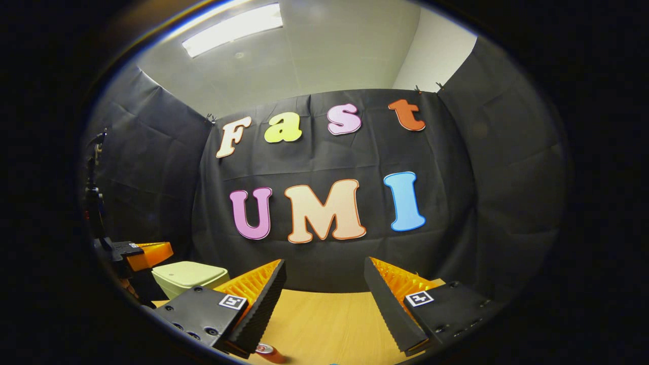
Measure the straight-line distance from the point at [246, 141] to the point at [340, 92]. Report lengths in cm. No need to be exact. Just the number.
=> 75
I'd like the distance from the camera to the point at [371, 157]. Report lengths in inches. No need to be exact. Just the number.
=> 30
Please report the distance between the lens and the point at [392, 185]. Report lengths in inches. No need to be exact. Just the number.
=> 27
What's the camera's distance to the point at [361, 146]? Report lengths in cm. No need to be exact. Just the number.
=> 79
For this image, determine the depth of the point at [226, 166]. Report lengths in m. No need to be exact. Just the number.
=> 0.90
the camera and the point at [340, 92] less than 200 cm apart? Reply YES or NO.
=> YES
